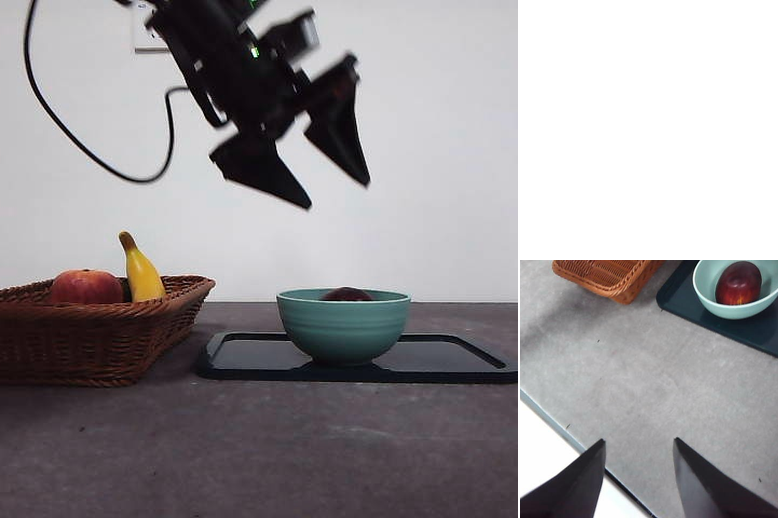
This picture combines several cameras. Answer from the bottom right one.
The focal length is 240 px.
[INFO] fingertip distance (the plum seen at <738, 283>): 281 millimetres
